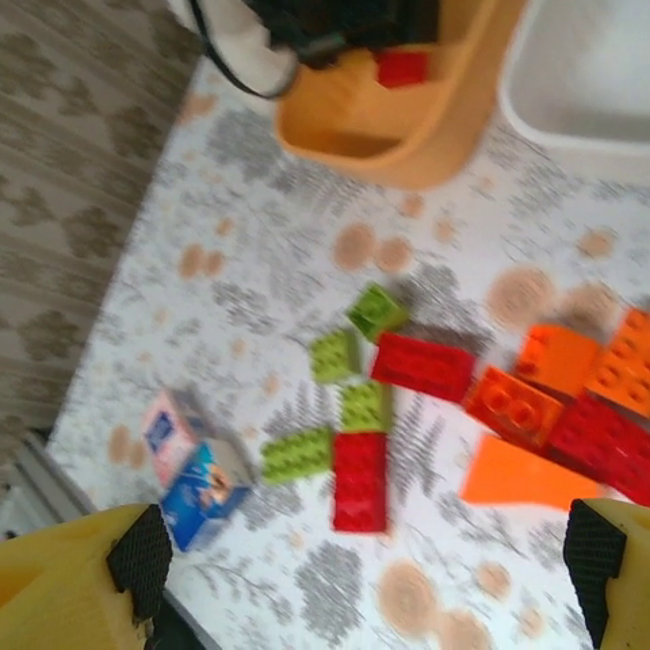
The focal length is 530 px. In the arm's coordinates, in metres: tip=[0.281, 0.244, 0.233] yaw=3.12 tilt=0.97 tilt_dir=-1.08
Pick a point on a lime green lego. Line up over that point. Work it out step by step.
Lime green lego: at (377, 314)
Where the gripper would land: (624, 520)
Error right in the picture ≈ -0.128 m
Error up in the picture ≈ 0.134 m
Picture right, in the arm's axes = (cos(yaw), sin(yaw)) = (cos(3.12), sin(3.12)) = (-1.000, 0.022)
Picture up, in the arm's axes = (-sin(yaw), cos(yaw)) = (-0.022, -1.000)
Move = error right × picture right + error up × picture up = -0.128 × (-1.000, 0.022) + 0.134 × (-0.022, -1.000) = (0.125, -0.137) m
Goal = tip + move = (0.281, 0.244) + (0.125, -0.137) = (0.406, 0.107) m
Distance to move = √(0.125² + (-0.137)²) = 0.185 m
Lined up before the move (within 0.02 m)? 0.185 ≥ 0.02, so no
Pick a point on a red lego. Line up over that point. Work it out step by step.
Red lego: at (425, 366)
Where the gripper would land: (624, 520)
Error right in the picture ≈ -0.094 m
Error up in the picture ≈ 0.092 m
Picture right, in the arm's axes = (cos(yaw), sin(yaw)) = (cos(3.12), sin(3.12)) = (-1.000, 0.022)
Picture up, in the arm's axes = (-sin(yaw), cos(yaw)) = (-0.022, -1.000)
Move = error right × picture right + error up × picture up = -0.094 × (-1.000, 0.022) + 0.092 × (-0.022, -1.000) = (0.092, -0.094) m
Goal = tip + move = (0.281, 0.244) + (0.092, -0.094) = (0.373, 0.150) m
Distance to move = √(0.092² + (-0.094)²) = 0.132 m
Lined up before the move (within 0.02 m)? 0.132 ≥ 0.02, so no
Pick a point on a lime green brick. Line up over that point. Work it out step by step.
Lime green brick: at (335, 358)
Where the gripper would land: (624, 520)
Error right in the picture ≈ -0.165 m
Error up in the picture ≈ 0.111 m
Picture right, in the arm's axes = (cos(yaw), sin(yaw)) = (cos(3.12), sin(3.12)) = (-1.000, 0.022)
Picture up, in the arm's axes = (-sin(yaw), cos(yaw)) = (-0.022, -1.000)
Move = error right × picture right + error up × picture up = -0.165 × (-1.000, 0.022) + 0.111 × (-0.022, -1.000) = (0.163, -0.115) m
Goal = tip + move = (0.281, 0.244) + (0.163, -0.115) = (0.444, 0.129) m
Distance to move = √(0.163² + (-0.115)²) = 0.199 m
Lined up before the move (within 0.02 m)? 0.199 ≥ 0.02, so no
